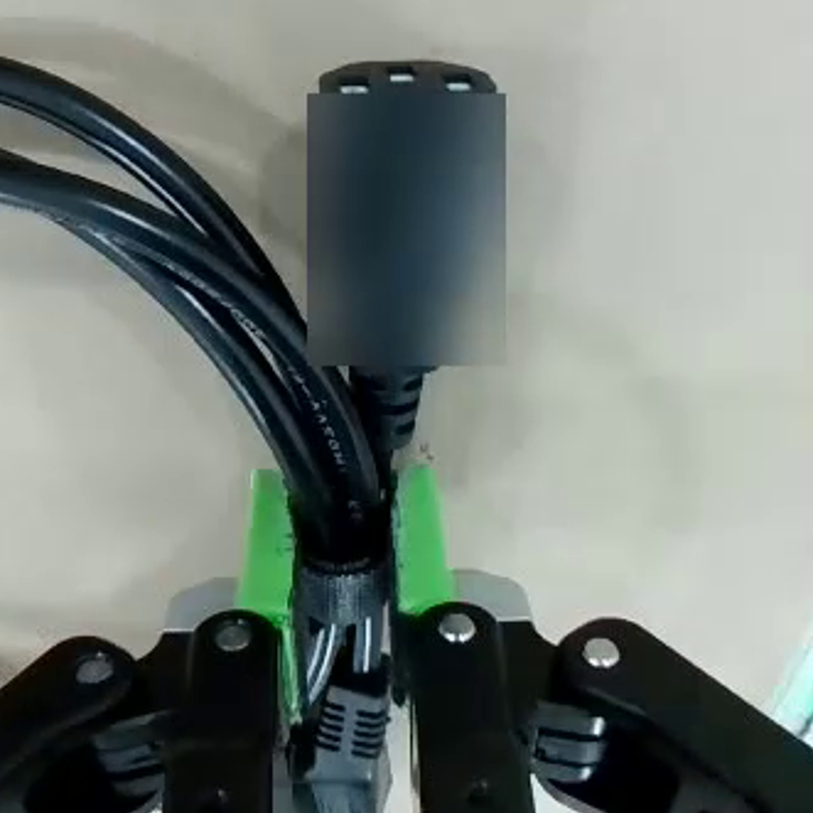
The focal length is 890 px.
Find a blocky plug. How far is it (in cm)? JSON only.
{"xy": [408, 232], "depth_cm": 11.4}
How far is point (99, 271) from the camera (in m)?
0.148
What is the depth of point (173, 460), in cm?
16.3
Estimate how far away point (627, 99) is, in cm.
13.4
